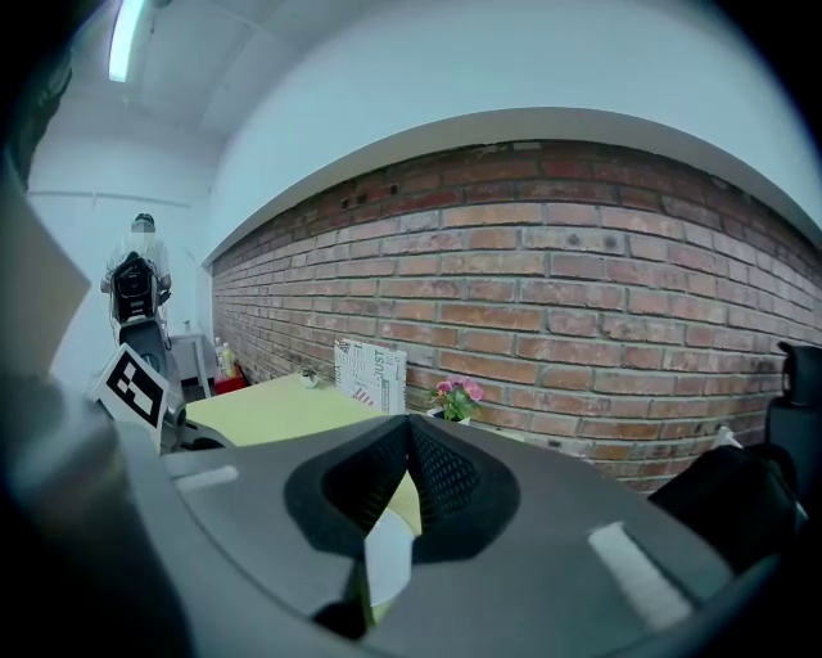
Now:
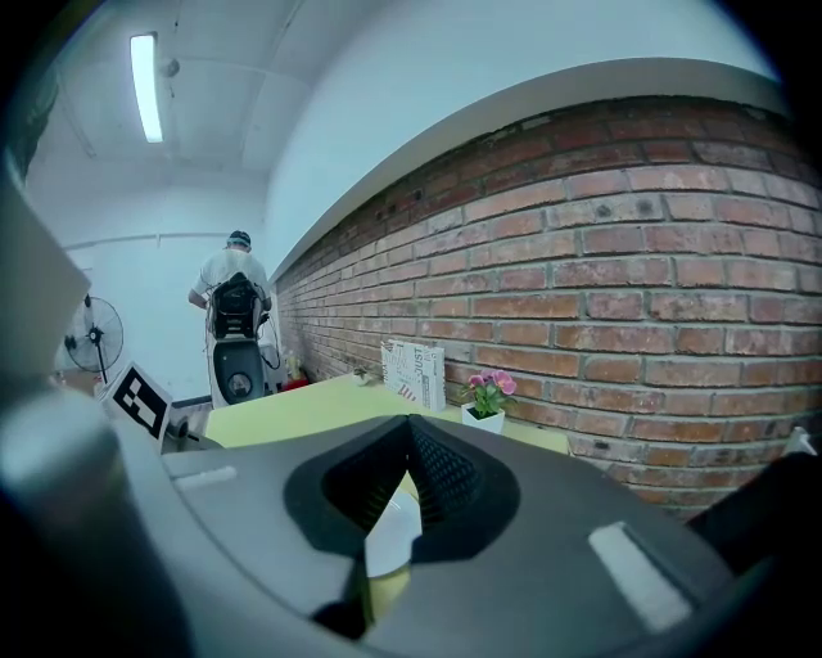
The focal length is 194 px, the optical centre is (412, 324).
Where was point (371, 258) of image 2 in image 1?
[330, 248]
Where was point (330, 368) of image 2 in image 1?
[270, 365]
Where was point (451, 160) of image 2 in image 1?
[435, 161]
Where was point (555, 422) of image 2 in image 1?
[513, 424]
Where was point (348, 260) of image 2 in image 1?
[302, 246]
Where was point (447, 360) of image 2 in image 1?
[409, 364]
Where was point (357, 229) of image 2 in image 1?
[317, 214]
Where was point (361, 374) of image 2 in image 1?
[310, 375]
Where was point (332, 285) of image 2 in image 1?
[279, 273]
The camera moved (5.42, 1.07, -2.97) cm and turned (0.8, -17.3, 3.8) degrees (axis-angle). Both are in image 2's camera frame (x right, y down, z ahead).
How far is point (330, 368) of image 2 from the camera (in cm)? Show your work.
Match in image 1: (270, 365)
Lens distortion: too large to triangulate
Estimated depth ≈ 111.7 cm
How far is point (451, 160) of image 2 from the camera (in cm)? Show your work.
Match in image 1: (435, 161)
Lens distortion: too large to triangulate
Estimated depth ≈ 43.2 cm
